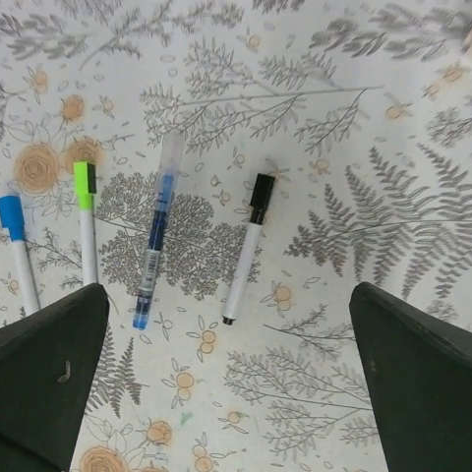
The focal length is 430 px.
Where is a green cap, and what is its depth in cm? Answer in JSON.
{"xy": [83, 167], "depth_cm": 30.9}
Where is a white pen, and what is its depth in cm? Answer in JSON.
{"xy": [265, 181], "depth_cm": 28.0}
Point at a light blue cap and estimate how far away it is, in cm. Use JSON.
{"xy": [10, 208], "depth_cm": 32.4}
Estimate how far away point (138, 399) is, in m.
0.312
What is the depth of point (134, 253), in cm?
31.4
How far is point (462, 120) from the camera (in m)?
0.267
